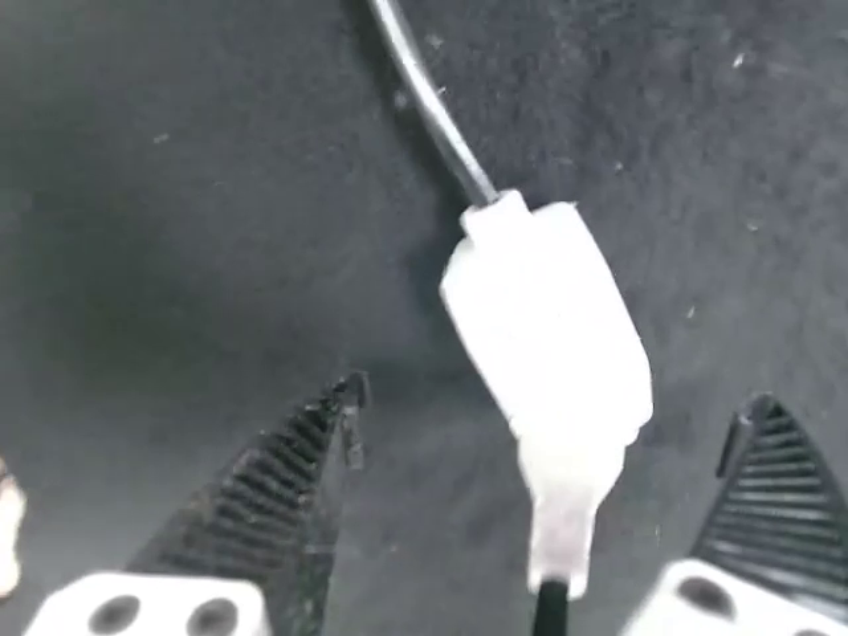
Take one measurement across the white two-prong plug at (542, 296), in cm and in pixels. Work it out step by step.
Real size: about 3.5 cm
Endpoints: (453, 321), (613, 278)
Apparent size = sqrt((613 - 453)^2 + (321 - 278)^2) = 166 px
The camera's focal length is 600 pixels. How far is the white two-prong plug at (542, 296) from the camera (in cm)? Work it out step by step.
Depth = focal length * real size / apparent size = 600 * 3.5 / 166 = 12.7 cm
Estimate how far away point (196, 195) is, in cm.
13.6
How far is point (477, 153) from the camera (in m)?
0.128
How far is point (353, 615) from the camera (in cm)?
20.6
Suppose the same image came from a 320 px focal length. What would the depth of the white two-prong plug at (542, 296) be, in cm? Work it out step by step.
Depth = focal length * real size / apparent size = 320 * 3.5 / 166 = 6.7 cm
